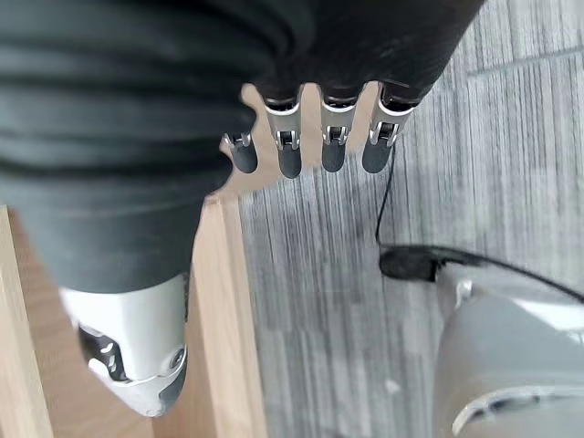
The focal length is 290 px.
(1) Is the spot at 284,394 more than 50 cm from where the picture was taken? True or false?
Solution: True
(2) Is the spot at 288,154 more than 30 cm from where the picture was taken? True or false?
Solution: False
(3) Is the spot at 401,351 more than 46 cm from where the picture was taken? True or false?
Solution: True
